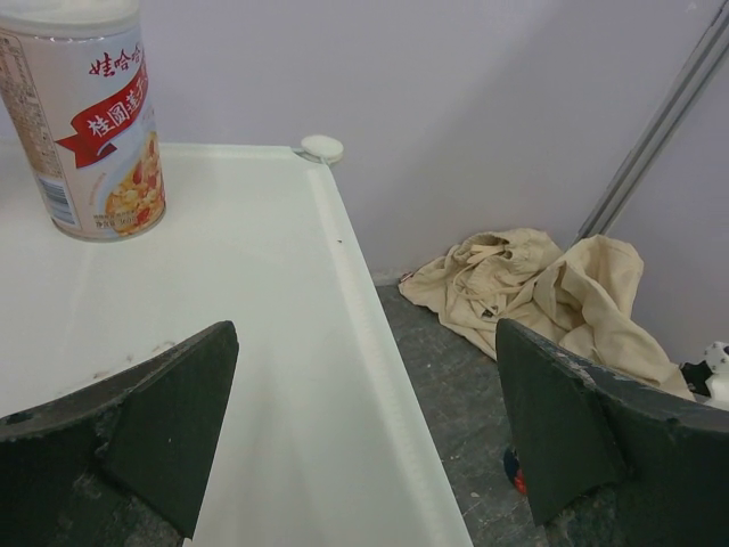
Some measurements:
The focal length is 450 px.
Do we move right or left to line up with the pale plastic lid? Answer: Left
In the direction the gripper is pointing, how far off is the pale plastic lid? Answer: 4.5 in
